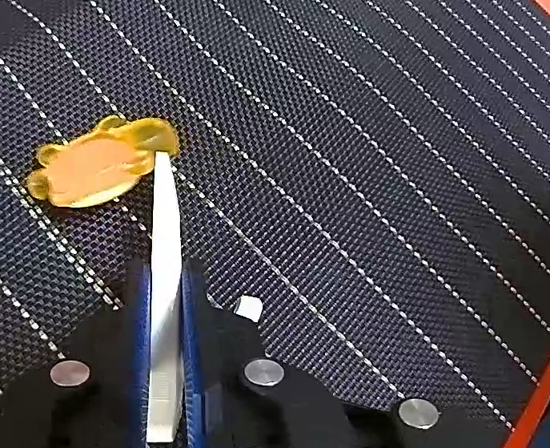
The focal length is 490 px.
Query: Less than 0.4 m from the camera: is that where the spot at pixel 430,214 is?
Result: yes
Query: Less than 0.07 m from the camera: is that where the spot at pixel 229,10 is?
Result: no
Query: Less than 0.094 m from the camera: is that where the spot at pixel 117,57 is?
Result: no
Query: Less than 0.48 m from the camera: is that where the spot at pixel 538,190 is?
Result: yes
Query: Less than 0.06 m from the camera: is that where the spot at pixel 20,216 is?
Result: no
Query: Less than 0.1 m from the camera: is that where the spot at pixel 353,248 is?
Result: no
